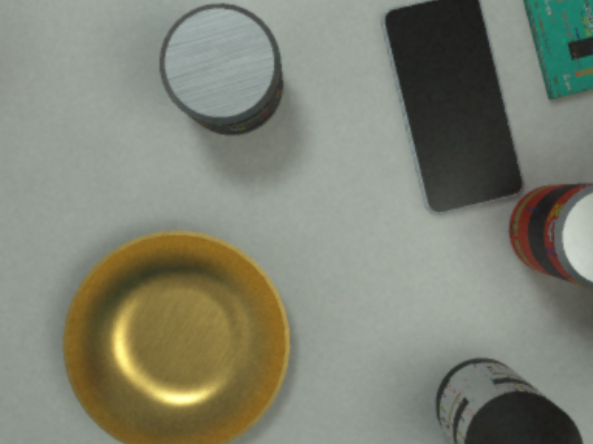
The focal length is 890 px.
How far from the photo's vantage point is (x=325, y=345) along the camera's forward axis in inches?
25.66

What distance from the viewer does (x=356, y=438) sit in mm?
654

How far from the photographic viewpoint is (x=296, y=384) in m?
0.653

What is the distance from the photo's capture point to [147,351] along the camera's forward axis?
2.125ft

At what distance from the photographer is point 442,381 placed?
65.2 cm

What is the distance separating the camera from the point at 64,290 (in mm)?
650

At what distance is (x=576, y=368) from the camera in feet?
2.142

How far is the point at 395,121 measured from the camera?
647 mm

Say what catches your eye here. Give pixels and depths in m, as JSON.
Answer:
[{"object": "bottle", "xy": [511, 438], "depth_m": 0.502}, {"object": "can", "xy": [223, 68], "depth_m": 0.536}]
